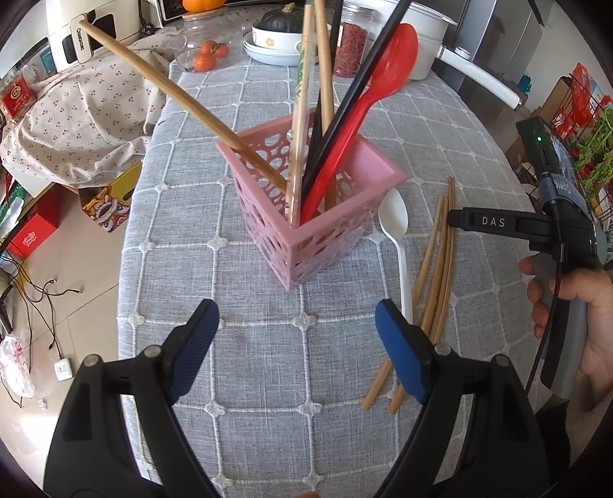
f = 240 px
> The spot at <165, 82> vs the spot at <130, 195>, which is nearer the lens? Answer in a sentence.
I'd say the spot at <165, 82>.
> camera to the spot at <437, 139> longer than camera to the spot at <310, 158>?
Yes.
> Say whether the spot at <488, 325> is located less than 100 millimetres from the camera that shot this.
No.
